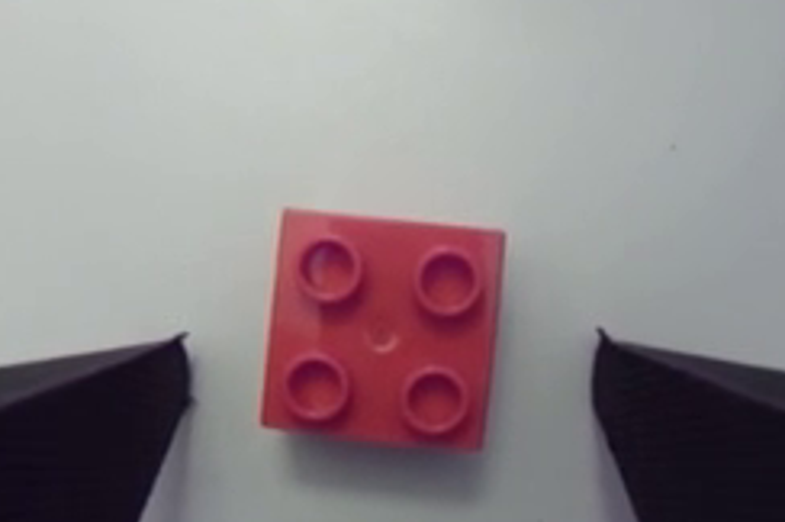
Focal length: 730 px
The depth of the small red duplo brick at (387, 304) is 4 in.
